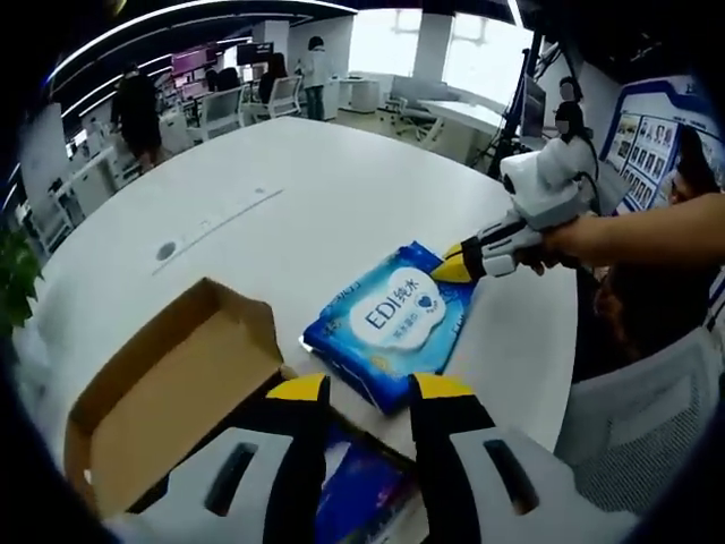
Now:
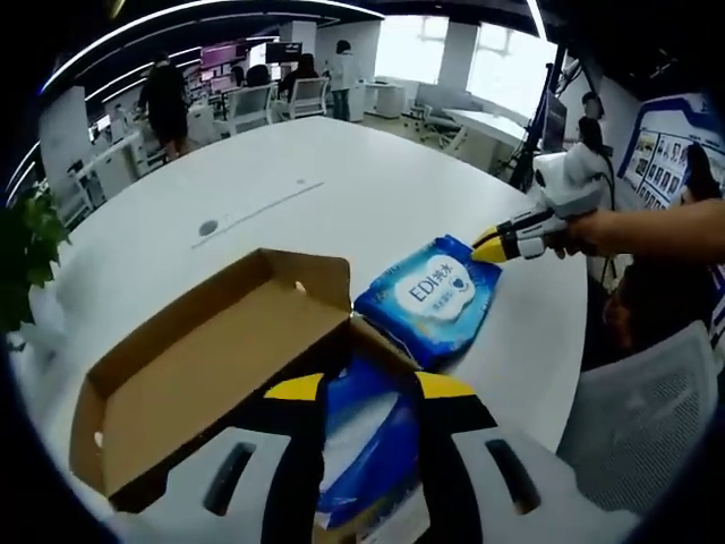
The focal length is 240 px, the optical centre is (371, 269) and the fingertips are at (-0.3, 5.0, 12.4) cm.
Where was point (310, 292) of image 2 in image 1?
[251, 331]
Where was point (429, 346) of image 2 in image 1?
[388, 384]
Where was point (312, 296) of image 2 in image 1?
[251, 336]
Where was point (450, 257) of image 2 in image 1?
[416, 270]
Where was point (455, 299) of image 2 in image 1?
[422, 322]
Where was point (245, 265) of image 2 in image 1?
[194, 295]
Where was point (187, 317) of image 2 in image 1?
[147, 353]
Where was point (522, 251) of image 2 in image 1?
[489, 270]
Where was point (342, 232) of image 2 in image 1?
[303, 244]
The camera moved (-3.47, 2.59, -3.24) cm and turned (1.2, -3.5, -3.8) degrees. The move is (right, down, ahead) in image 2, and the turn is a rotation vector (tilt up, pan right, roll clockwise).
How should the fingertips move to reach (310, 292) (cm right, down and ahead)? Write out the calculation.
Same point in image 1: (251, 331)
Lens distortion: too large to triangulate
Depth ≈ 20.5 cm
Right of the camera = (x - centre x) * depth / focal length = (310 - 371) * 20.5 / 240 = -5.2 cm
Down from the camera = (y - centre y) * depth / focal length = (292 - 269) * 20.5 / 240 = 2.0 cm
Offset = (right, down, depth) - fingertips = (-5.2, 2.0, 20.5) - (-0.3, 5.0, 12.4) = (-4.9, -3.0, 8.1) cm
Between the fingers? no
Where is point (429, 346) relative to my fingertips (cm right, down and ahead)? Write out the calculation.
Same point in image 1: (388, 384)
Lens distortion: too large to triangulate
Depth ≈ 20.2 cm
Right of the camera ≈ 5.2 cm
Down from the camera ≈ 6.8 cm
Offset = (right, down, depth) - fingertips = (5.2, 6.8, 20.2) - (-0.3, 5.0, 12.4) = (5.5, 1.8, 7.8) cm
Between the fingers? no
